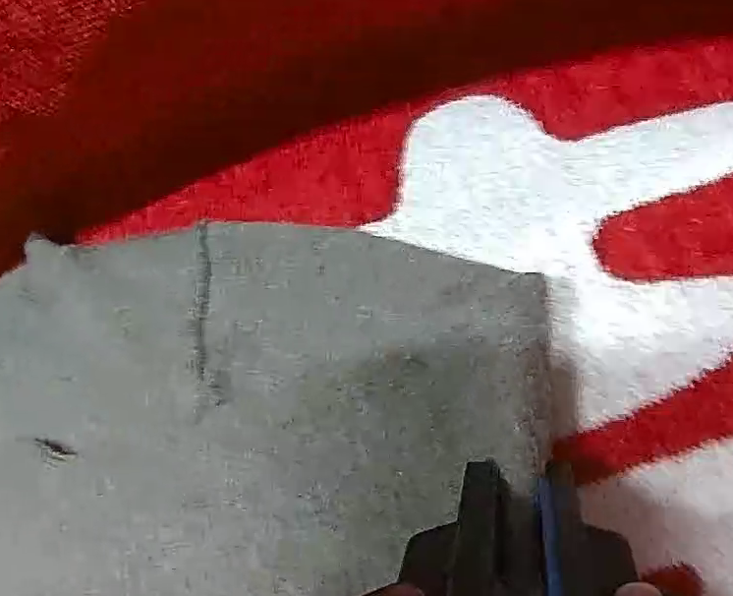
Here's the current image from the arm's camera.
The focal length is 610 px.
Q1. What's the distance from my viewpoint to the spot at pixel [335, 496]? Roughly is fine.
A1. 15 cm

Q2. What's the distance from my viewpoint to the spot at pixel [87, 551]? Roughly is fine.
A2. 18 cm

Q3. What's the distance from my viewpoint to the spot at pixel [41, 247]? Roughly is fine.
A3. 24 cm

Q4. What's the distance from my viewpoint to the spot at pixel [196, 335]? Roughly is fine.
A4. 19 cm

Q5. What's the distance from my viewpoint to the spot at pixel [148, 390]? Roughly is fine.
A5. 19 cm

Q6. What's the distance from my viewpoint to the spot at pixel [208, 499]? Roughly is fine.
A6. 17 cm

